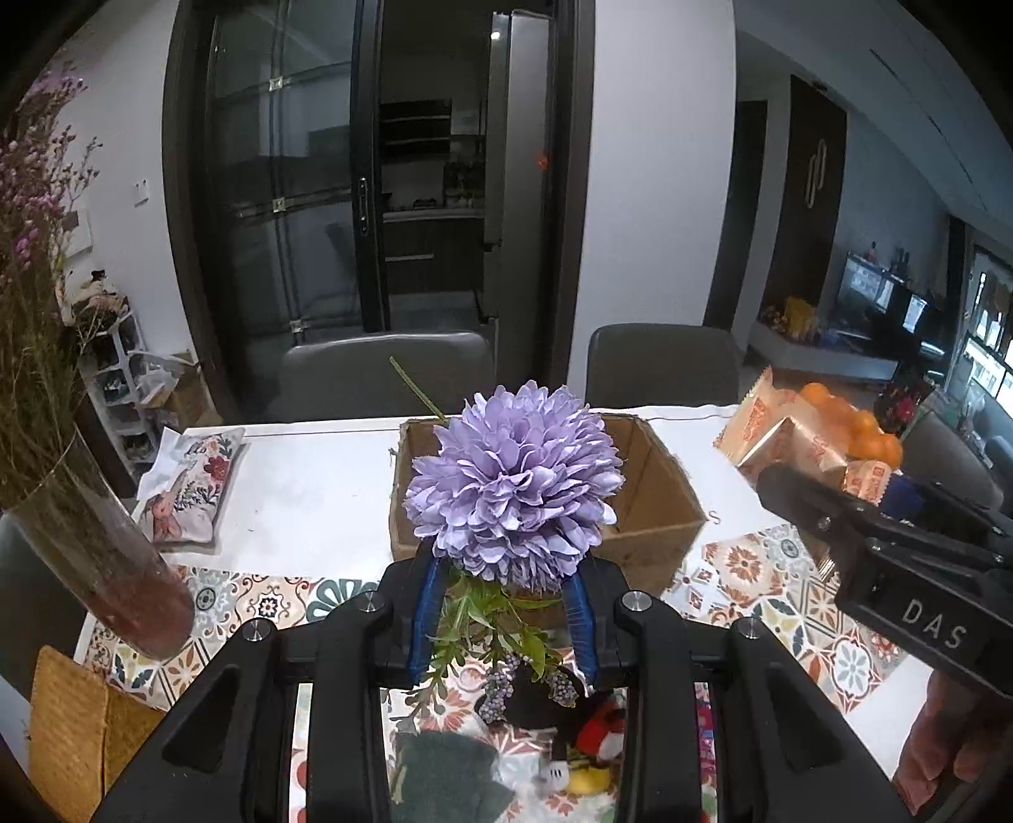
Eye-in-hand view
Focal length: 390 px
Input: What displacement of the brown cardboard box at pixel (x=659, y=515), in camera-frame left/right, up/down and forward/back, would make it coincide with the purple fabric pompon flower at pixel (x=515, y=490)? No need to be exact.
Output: 142 mm left, 64 mm up, 243 mm back
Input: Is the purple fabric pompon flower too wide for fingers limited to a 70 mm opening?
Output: nope
